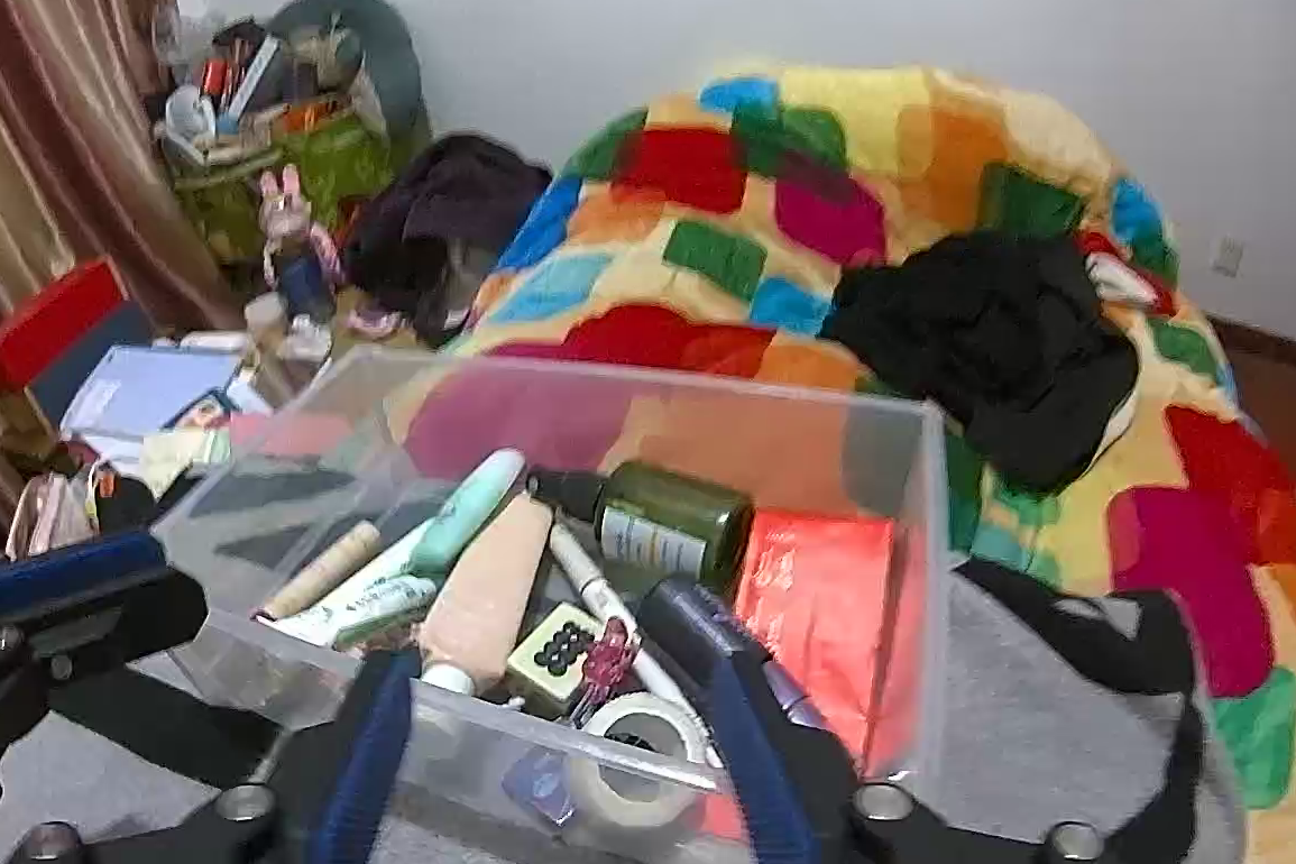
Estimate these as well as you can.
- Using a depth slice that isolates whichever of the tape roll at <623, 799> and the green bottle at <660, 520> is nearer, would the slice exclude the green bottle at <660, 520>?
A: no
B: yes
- B
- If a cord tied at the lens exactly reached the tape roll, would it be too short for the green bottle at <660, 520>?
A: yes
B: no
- A
